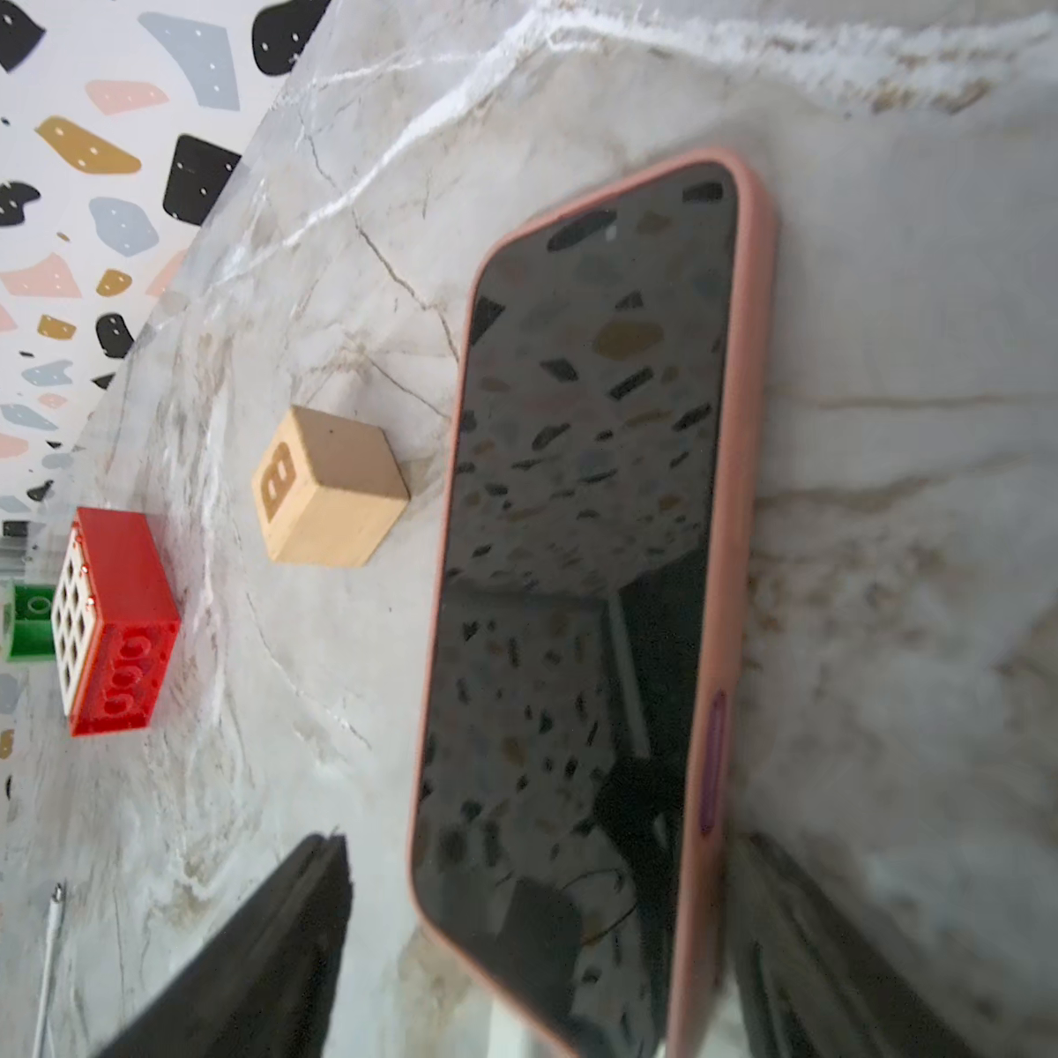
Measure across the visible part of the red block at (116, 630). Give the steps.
Physical span ≈ 10.9 cm
Opposite edges: (107, 510), (125, 729)
Apparent span = √((125 - 107)² + (729 - 510)²) = 220 px
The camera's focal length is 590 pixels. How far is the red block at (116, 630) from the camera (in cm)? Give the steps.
Depth = focal length × physical span / apparent span = 590 × 10.9 / 220 = 29.2 cm
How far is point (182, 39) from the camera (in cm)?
26.5
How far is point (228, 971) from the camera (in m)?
0.065
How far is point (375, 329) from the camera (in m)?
0.193
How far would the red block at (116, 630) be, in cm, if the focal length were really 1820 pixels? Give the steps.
Depth = focal length × physical span / apparent span = 1820 × 10.9 / 220 = 90.2 cm
